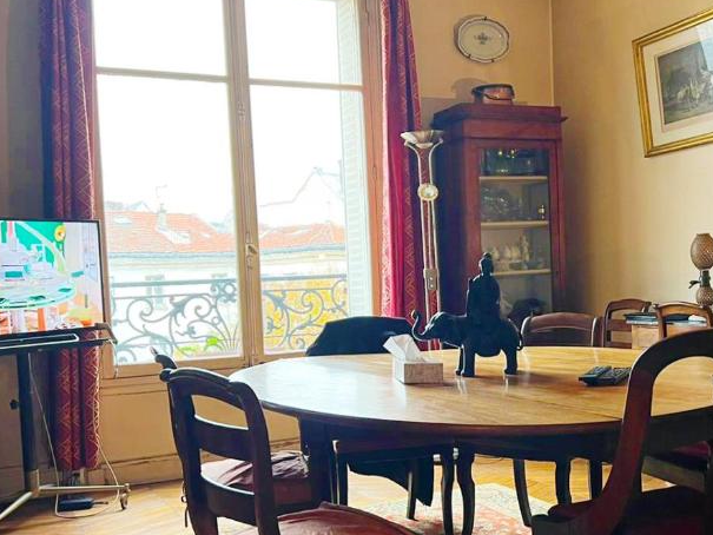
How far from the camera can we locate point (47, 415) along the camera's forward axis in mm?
4080

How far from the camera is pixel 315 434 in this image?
6.76ft

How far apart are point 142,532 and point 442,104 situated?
9.65 ft

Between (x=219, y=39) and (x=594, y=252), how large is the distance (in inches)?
96.2

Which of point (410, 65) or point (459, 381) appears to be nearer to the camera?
point (459, 381)

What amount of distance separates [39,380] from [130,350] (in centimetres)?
45

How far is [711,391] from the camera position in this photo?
6.04 feet

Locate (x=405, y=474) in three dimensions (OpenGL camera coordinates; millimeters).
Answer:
(180, -748, -3003)

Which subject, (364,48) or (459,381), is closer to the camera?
(459,381)

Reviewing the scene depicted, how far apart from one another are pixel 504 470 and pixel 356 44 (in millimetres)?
2534

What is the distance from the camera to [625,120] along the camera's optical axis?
185 inches

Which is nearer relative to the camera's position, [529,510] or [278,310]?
[529,510]

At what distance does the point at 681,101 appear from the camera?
14.0 feet

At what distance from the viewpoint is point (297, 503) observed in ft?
7.26

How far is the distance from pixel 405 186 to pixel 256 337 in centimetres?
118

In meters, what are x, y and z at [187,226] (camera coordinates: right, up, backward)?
(-0.88, 0.21, -4.51)

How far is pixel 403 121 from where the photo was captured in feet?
15.6

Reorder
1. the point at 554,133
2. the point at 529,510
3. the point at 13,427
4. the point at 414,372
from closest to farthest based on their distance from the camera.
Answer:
the point at 414,372 < the point at 529,510 < the point at 13,427 < the point at 554,133

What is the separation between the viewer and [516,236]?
4.85 m

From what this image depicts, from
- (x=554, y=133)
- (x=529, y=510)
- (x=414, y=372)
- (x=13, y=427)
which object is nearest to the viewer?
(x=414, y=372)

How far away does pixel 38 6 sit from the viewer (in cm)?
421

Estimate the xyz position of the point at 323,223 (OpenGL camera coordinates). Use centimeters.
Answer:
(-18, 25, -480)

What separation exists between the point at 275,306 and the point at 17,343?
140cm
